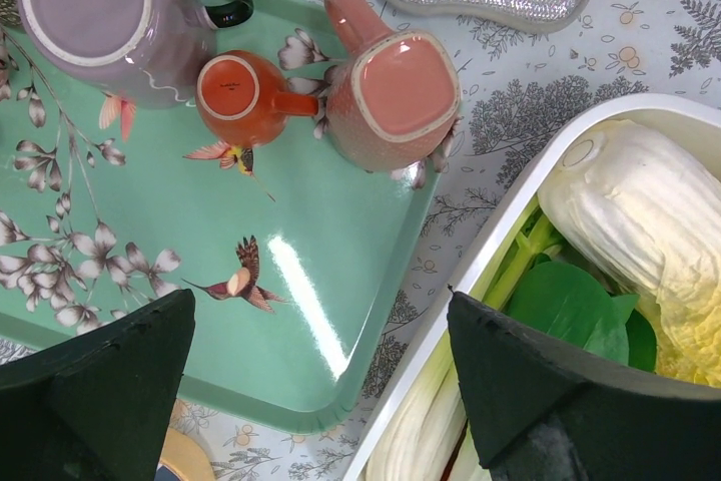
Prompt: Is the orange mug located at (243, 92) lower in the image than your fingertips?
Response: no

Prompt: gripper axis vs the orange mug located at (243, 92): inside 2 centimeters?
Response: no

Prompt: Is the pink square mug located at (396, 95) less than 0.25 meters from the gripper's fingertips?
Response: yes

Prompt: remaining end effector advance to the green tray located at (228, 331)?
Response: 87 millimeters

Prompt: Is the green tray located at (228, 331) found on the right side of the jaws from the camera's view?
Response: no

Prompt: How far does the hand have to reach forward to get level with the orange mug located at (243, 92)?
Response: 155 millimeters

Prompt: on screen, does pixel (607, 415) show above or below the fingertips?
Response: below

